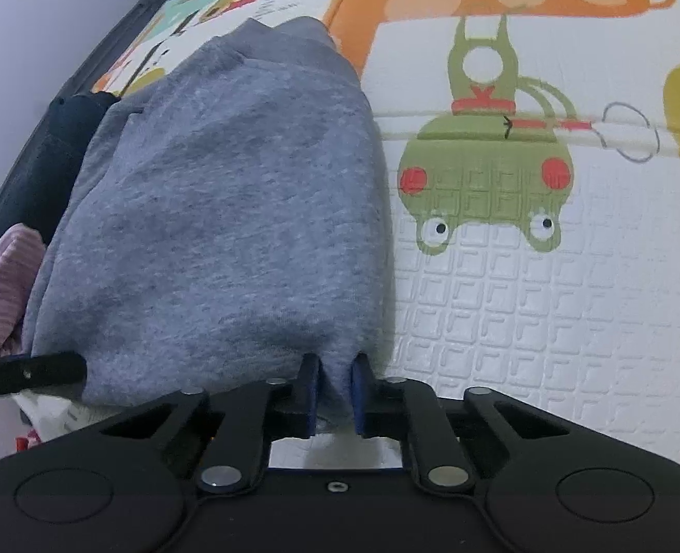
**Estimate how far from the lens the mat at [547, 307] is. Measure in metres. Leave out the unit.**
0.167

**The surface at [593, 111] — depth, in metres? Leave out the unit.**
0.196

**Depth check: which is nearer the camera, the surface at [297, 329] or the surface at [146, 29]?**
surface at [297, 329]

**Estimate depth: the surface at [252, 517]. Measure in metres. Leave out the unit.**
0.047

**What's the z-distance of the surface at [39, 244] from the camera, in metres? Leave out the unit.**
0.292

